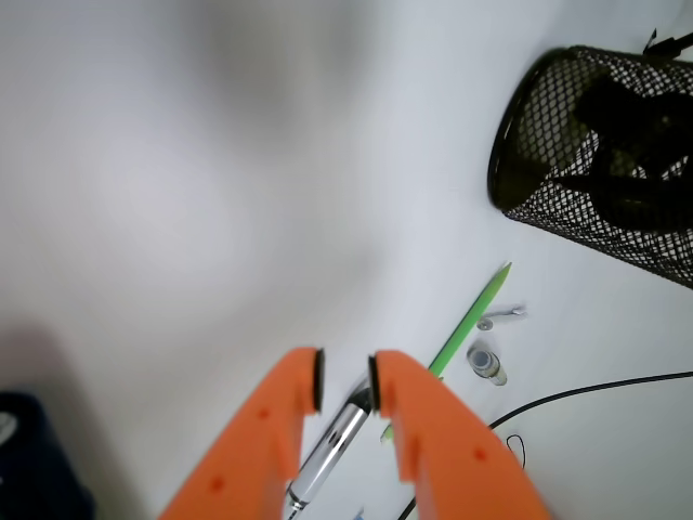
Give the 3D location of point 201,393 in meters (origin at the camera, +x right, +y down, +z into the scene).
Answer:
(-0.047, 0.038, 0.110)

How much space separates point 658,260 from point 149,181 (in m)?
0.199

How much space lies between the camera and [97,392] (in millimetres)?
87

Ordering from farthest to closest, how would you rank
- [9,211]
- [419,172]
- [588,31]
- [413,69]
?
[588,31]
[419,172]
[413,69]
[9,211]

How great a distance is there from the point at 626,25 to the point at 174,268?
0.963ft

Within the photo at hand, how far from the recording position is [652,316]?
1.772 feet

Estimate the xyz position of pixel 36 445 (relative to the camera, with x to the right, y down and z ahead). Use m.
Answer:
(-0.061, 0.034, 0.069)

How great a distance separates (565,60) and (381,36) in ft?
0.344

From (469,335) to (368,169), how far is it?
0.643 ft

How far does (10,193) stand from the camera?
6.0cm

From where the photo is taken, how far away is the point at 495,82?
15.0 cm

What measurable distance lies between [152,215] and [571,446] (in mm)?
953

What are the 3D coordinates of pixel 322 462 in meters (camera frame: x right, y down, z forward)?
(-0.017, 0.091, 0.172)

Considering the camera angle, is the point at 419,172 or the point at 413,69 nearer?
the point at 413,69

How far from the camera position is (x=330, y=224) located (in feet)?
0.389

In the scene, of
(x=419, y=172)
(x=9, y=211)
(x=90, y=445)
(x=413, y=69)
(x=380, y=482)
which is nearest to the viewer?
(x=9, y=211)

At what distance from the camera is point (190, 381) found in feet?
0.345

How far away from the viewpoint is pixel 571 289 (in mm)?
522

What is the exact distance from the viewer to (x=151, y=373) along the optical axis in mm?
95

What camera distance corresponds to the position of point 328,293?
0.436 ft

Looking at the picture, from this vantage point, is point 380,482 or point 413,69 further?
point 380,482

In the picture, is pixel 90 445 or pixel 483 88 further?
pixel 483 88

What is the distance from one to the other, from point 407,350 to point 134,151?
167 mm
